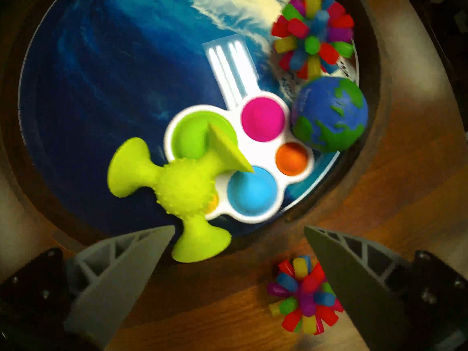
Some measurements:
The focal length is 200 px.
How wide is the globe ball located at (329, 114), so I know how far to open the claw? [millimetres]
Probably around 60 mm.
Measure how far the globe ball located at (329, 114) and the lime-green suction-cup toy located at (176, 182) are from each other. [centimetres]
Close to 12.1 cm.
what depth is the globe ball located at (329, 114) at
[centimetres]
Looks like 14.0 cm.
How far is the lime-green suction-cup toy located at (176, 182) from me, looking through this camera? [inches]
The lime-green suction-cup toy located at (176, 182) sits about 5.3 in away.
